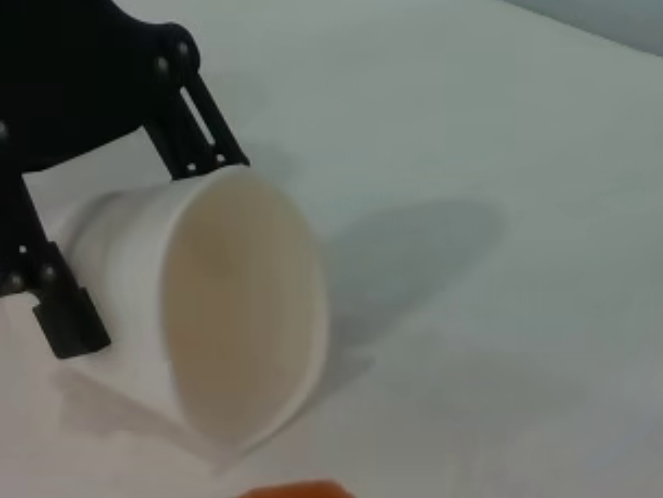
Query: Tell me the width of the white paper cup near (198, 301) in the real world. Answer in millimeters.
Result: 67mm.
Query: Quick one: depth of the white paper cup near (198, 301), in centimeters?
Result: 37.4cm.
